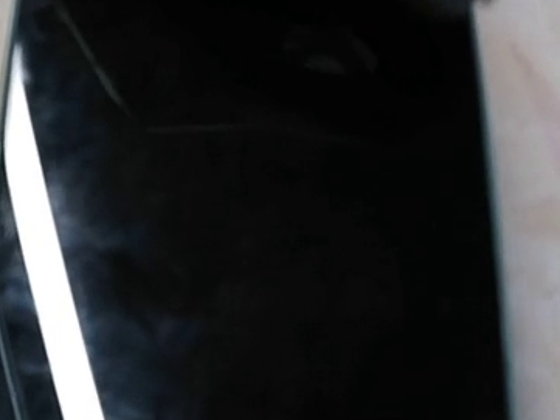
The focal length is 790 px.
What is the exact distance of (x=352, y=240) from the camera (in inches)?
4.38

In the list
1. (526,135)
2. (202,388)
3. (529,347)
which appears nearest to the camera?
(202,388)

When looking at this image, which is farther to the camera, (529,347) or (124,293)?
(529,347)

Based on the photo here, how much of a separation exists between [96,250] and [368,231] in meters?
0.038

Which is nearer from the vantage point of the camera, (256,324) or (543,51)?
(256,324)

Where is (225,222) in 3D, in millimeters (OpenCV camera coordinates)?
(-8, 2, 110)

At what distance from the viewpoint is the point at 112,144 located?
0.364 ft

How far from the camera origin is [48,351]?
0.102m

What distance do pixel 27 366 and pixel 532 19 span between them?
189 mm

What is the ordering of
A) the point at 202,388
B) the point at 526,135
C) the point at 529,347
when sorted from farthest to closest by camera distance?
the point at 526,135 → the point at 529,347 → the point at 202,388

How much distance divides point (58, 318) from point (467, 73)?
0.071 meters

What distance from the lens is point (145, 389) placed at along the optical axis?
0.333ft

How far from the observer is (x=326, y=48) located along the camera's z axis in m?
0.121

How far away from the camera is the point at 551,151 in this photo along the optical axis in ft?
0.688

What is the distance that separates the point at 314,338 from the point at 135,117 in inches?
1.59

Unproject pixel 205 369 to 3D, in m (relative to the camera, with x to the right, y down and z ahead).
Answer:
(-0.010, 0.021, 0.103)

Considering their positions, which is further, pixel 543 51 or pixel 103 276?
pixel 543 51

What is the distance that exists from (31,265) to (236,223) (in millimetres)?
29

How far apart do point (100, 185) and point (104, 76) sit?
1.7 cm

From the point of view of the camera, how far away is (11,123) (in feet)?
0.360

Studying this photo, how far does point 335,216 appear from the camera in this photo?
0.368 feet

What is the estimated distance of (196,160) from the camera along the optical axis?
0.112 m

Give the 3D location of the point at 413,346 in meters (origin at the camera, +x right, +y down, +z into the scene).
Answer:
(0.018, 0.019, 0.107)
